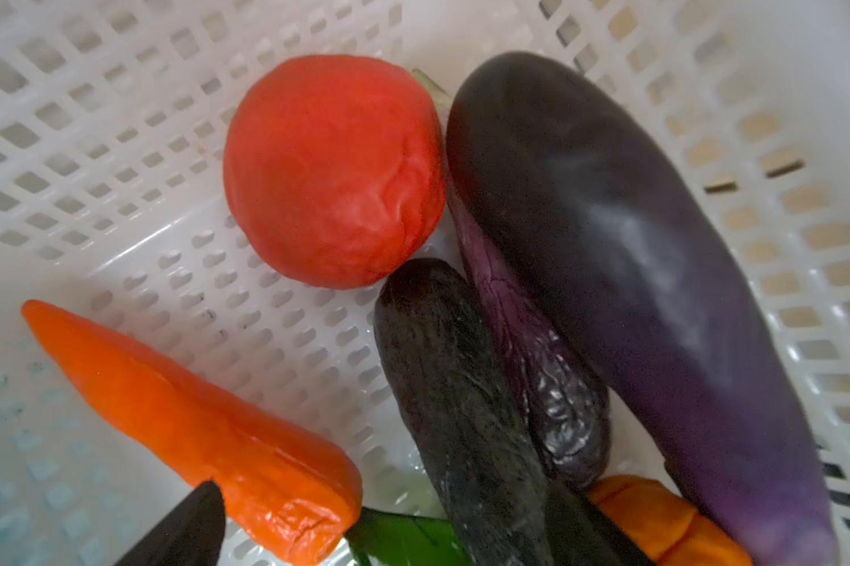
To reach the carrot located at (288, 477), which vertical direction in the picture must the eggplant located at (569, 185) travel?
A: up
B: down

B

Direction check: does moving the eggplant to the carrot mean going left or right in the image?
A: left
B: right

A

